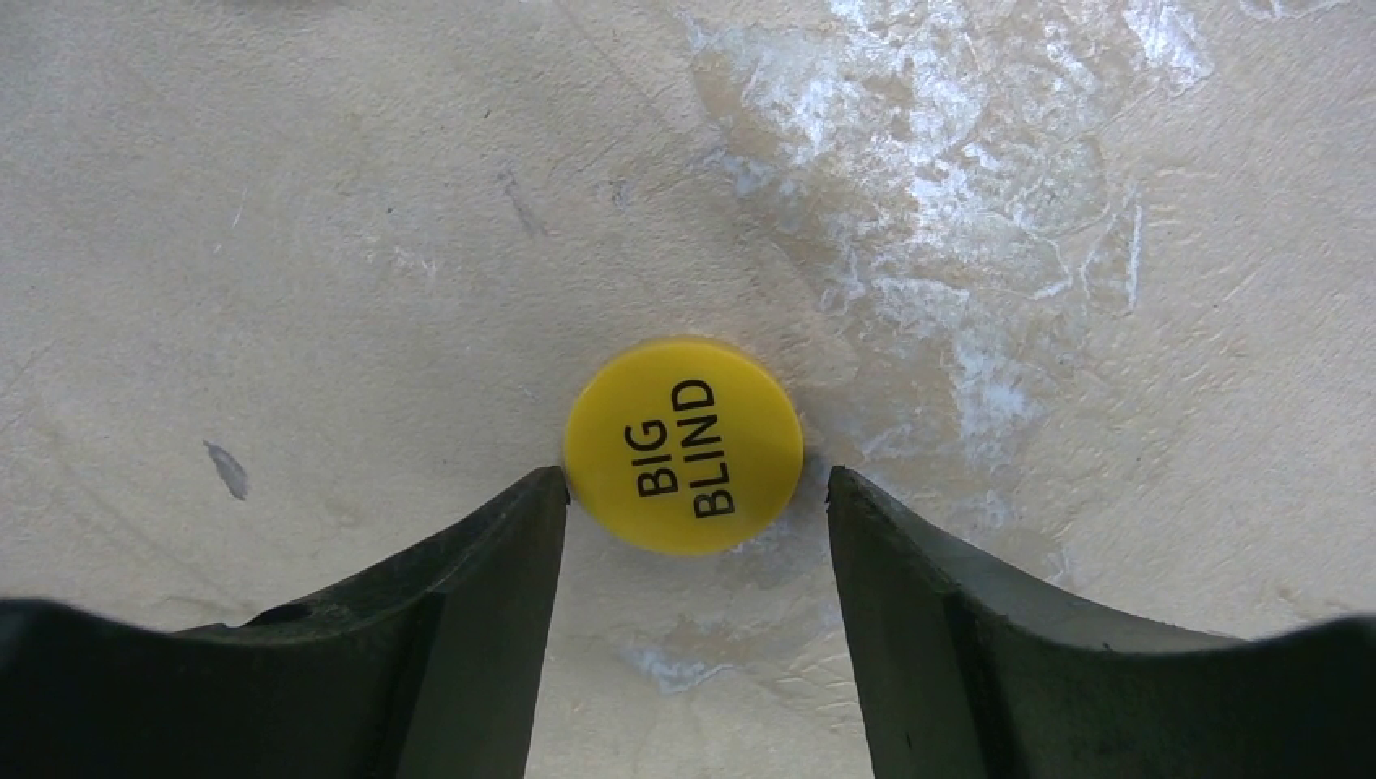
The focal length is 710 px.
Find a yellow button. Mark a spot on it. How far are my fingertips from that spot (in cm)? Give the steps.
Where the fingertips would meet: at (692, 524), depth ~ 14.8 cm
Yellow button: at (685, 430), depth ~ 14.5 cm
Ahead = object depth - fingertip depth = 14.5 - 14.8 = -0.3 cm
Right of the fingertips ~ -0.1 cm
Down from the fingertips ~ -2.0 cm
Straight-line distance = sqrt(ahead**2 + right**2 + down**2) = sqrt((-0.3)**2 + (-0.1)**2 + (-2.0)**2) = 2.0 cm
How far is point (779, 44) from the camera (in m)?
0.123
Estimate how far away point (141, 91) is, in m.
0.125
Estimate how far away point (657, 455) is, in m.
0.147
